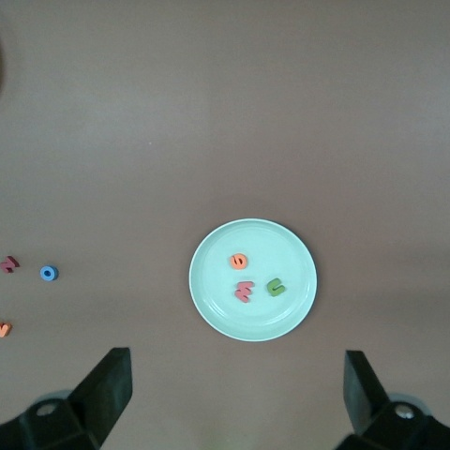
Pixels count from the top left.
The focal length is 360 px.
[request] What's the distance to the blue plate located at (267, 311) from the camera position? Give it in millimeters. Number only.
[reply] 589
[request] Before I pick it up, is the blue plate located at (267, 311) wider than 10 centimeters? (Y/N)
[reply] Y
